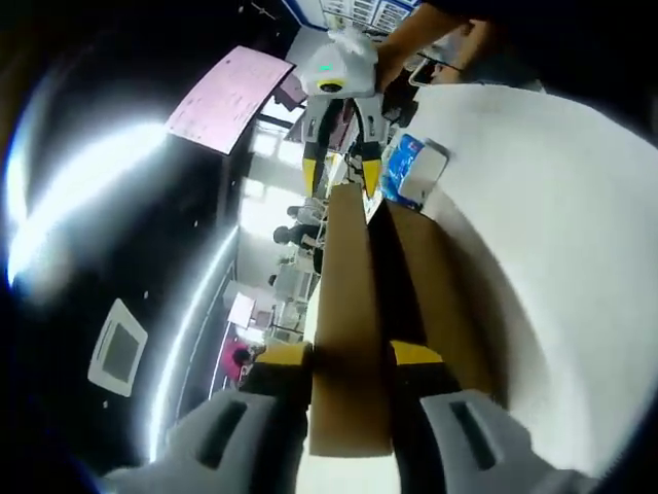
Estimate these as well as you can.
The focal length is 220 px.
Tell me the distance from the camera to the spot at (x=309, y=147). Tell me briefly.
That's 0.23 m.
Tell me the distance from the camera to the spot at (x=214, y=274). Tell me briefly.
That's 3.92 m.
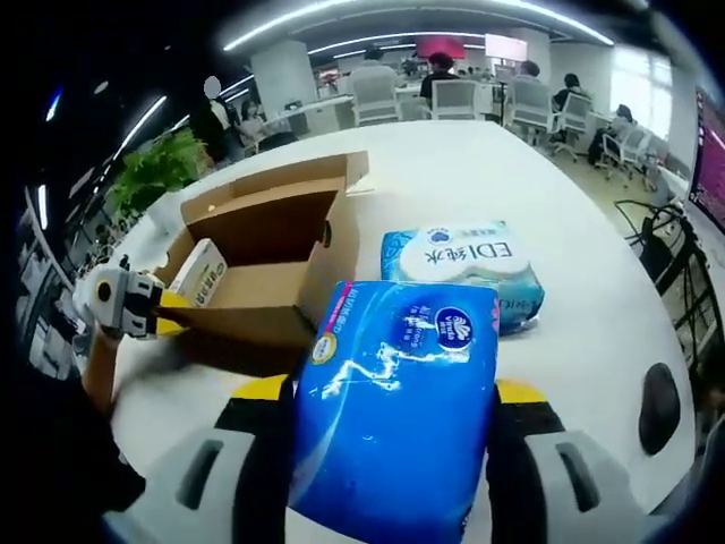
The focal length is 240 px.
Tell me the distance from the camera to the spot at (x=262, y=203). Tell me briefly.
That's 0.26 m.
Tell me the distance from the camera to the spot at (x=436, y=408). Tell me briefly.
That's 0.08 m.
